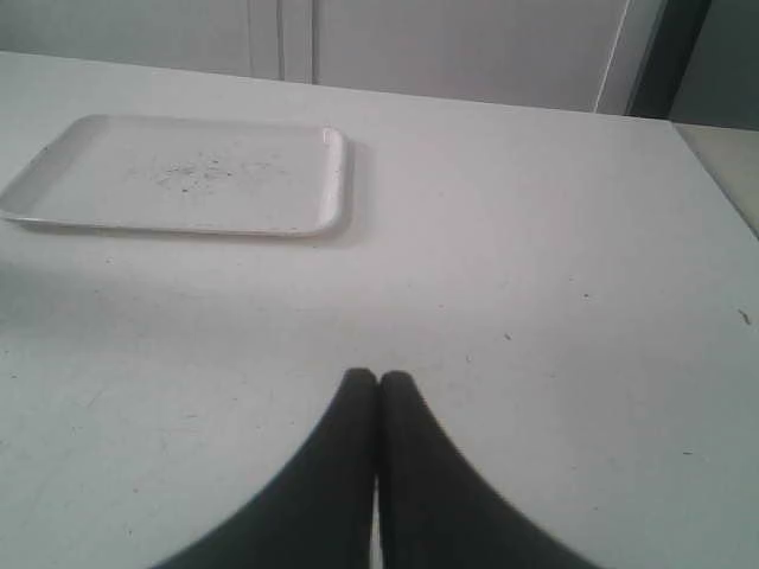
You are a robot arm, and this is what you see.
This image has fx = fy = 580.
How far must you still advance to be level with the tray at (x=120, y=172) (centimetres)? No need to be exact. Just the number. 39
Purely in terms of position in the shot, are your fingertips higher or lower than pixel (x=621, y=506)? higher
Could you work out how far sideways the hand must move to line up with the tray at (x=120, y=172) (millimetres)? left 213
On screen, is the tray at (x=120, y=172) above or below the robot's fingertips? above
